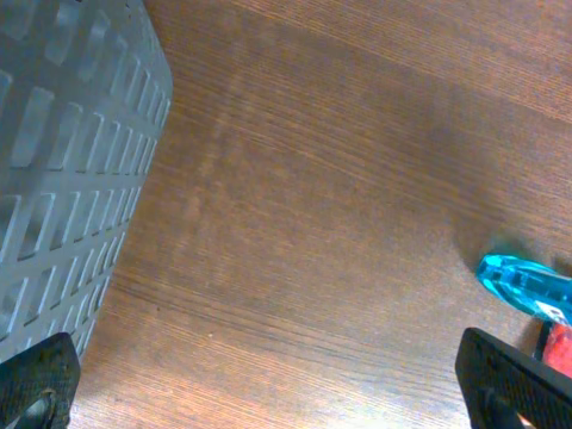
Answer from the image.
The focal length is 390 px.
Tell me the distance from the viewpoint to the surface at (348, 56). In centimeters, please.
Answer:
Close to 33.2 cm.
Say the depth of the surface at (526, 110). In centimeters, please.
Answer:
About 33.8 cm.
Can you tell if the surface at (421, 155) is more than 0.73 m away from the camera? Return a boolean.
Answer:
False
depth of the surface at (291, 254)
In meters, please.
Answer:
Depth: 0.340 m.
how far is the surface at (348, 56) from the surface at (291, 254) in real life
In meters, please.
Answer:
~0.177 m
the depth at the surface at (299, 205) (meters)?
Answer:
0.338 m, roughly.
